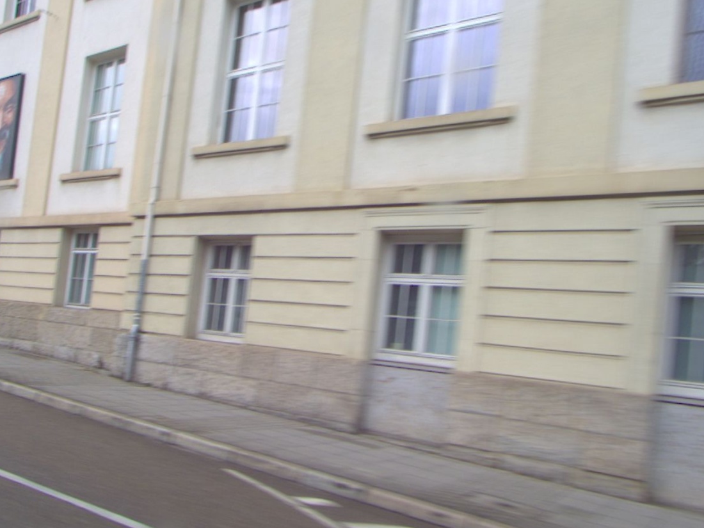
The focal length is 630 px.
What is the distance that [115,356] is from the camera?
1294 centimetres

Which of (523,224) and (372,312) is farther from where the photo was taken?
(372,312)

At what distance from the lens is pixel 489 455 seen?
8.66 meters

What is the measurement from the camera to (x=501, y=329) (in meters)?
8.99

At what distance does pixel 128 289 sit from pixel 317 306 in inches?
194

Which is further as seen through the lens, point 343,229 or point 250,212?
point 250,212

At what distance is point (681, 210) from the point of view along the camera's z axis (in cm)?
820

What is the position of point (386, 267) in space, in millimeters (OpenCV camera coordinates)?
(537, 69, 10484)

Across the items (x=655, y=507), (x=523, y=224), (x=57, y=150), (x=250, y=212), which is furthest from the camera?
(x=57, y=150)

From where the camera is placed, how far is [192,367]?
11.8 m

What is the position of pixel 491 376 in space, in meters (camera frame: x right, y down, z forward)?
(1.93, 1.51, 8.94)

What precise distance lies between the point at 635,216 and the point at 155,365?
8.79m

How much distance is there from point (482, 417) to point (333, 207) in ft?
13.4

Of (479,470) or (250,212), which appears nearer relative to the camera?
(479,470)

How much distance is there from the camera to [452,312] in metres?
9.99

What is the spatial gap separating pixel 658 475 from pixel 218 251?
8586mm

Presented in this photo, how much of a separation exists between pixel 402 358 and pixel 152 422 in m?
4.02

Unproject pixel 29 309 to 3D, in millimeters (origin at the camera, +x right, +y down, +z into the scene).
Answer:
(-8450, 1122, 15837)

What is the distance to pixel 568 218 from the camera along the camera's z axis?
8.82 m

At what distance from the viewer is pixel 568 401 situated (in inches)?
327

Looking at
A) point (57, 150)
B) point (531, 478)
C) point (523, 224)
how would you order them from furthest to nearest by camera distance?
point (57, 150) > point (523, 224) > point (531, 478)

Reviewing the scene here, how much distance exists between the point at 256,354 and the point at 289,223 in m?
2.30

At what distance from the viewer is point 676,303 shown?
8386 mm
